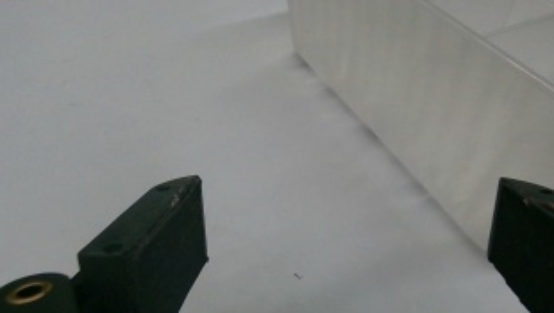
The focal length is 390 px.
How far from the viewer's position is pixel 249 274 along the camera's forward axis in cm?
17.3

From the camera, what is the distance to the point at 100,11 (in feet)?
1.123

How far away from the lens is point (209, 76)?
275 millimetres

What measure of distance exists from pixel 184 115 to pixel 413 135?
0.139 metres

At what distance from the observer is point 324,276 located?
17.0 centimetres

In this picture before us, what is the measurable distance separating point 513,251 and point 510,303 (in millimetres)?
95

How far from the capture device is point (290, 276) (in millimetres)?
171

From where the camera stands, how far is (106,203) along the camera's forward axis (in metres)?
0.205

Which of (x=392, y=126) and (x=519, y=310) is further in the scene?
(x=392, y=126)

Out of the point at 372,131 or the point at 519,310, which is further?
the point at 372,131

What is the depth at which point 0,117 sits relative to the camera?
0.254 m

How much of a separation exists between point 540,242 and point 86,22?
35.1 cm

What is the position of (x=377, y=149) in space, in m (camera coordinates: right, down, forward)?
(0.059, -0.004, 0.221)

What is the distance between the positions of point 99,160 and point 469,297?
0.203m

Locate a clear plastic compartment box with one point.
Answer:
(433, 97)

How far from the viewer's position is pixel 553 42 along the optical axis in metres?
0.209

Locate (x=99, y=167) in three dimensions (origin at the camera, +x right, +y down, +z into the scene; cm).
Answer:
(-9.7, 0.6, 22.2)

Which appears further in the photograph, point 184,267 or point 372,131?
point 372,131
